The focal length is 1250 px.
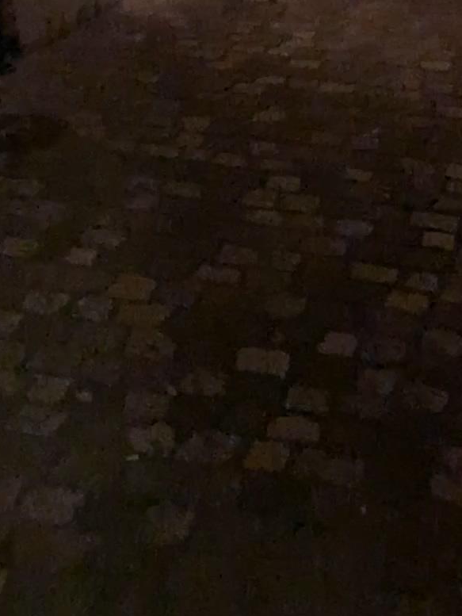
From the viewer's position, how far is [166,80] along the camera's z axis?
145 inches

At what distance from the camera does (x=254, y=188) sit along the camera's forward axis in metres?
2.99

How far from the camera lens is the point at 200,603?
174 centimetres

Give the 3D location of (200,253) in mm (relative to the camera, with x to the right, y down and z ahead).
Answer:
(-62, -116, 2675)

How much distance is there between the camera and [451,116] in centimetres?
345

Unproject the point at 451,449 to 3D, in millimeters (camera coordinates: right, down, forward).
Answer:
(363, 234, 2056)

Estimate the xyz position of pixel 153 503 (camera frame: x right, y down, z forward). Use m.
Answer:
(-0.12, 0.29, 1.92)

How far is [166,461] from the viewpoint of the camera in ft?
6.62

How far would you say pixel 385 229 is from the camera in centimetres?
280

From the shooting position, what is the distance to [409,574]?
5.88 ft

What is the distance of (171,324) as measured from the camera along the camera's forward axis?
240 centimetres

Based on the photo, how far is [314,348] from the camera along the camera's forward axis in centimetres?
233
